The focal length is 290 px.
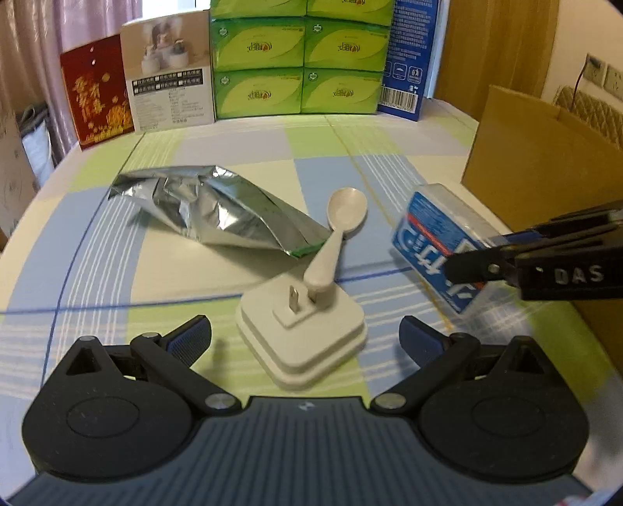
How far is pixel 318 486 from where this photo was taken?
1.46 inches

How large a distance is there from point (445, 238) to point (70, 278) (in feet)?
0.945

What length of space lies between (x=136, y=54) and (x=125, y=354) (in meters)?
0.411

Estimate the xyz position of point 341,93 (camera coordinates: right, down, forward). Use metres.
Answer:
(0.056, -0.245, 0.414)

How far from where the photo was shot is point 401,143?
0.378 m

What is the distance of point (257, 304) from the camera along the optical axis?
15.0 cm

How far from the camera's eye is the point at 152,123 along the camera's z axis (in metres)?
0.373

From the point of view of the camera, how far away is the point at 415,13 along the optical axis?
32.4cm

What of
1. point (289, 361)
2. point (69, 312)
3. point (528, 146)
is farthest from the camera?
point (528, 146)

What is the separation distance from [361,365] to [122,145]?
1.389ft

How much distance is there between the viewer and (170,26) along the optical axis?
27.5 cm

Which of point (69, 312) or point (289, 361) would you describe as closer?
point (289, 361)

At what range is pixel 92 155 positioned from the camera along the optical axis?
1.096 ft

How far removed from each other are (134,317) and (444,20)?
2.486 ft

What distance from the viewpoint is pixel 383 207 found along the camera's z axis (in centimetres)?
26.9

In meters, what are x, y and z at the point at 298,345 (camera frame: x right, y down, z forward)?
(-0.004, 0.049, 0.141)

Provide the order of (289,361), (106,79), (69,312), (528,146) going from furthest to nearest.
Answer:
1. (106,79)
2. (528,146)
3. (69,312)
4. (289,361)

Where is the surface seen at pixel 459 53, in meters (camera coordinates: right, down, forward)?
(0.369, -0.468, 0.510)

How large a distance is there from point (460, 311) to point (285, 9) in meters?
0.410

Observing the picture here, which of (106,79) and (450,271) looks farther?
(106,79)

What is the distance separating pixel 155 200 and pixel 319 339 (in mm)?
164

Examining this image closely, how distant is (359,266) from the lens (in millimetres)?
215
